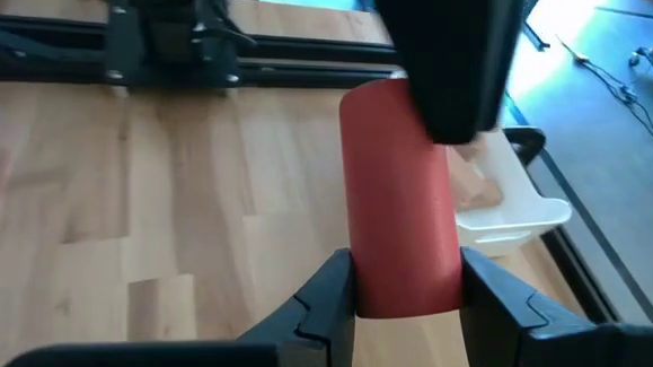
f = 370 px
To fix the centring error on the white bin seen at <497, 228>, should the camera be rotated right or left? right
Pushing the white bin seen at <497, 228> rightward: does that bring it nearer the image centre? no
